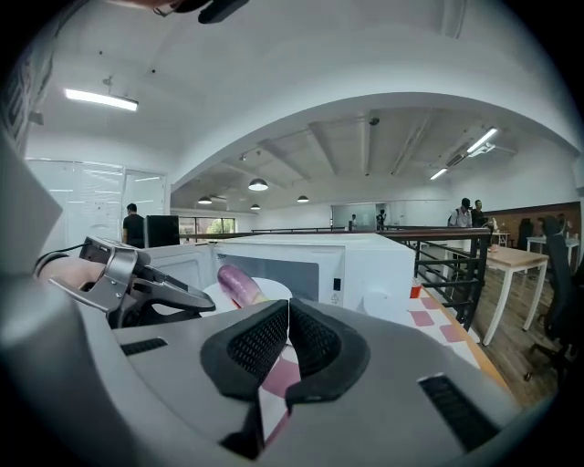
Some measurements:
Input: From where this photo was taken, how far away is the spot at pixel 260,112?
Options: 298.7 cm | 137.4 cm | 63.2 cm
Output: 137.4 cm
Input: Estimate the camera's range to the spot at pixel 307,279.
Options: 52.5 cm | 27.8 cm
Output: 52.5 cm
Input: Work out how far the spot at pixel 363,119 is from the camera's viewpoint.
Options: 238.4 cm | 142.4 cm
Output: 238.4 cm
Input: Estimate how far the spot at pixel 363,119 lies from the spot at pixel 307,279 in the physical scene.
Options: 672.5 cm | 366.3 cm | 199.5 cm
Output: 366.3 cm
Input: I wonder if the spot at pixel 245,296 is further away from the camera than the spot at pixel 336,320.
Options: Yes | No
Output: Yes
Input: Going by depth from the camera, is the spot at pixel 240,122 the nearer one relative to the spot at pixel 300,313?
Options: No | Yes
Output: No
